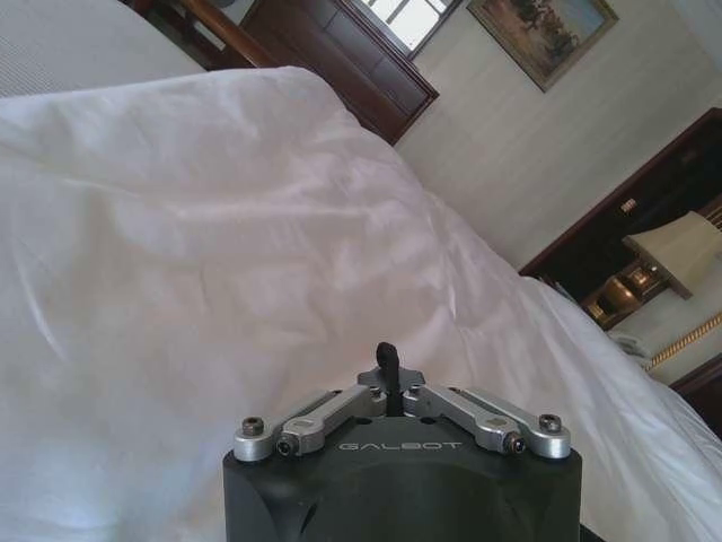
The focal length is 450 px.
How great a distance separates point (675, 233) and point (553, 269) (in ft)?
4.462

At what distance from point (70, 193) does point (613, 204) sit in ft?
12.234

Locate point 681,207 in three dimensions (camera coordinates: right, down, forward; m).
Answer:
(2.248, -0.489, 3.117)

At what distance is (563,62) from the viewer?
3.033 meters

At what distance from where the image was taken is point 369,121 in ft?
9.179

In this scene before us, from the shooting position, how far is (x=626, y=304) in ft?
7.732

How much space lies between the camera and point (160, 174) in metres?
0.340

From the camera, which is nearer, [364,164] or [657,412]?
[364,164]

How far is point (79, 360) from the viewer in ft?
0.584

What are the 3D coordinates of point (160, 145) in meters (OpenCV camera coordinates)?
(-0.168, -0.109, 0.367)

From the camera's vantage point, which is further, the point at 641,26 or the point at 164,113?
the point at 641,26

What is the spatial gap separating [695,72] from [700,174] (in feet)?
2.275

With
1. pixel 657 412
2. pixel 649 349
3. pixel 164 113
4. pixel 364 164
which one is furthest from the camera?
pixel 649 349

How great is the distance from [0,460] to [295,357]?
0.604 ft

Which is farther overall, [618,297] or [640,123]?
[640,123]

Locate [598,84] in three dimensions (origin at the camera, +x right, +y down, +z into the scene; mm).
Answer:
(1644, -1346, 3091)

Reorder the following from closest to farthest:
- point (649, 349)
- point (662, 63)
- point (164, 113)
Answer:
point (164, 113) → point (649, 349) → point (662, 63)

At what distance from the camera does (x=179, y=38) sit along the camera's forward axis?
2.825 meters

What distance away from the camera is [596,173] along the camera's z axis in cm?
336.5

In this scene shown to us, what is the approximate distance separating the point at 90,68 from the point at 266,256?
2.217 ft

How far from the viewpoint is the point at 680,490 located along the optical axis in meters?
0.890

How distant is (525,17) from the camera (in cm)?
291.7

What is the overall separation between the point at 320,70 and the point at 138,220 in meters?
2.689
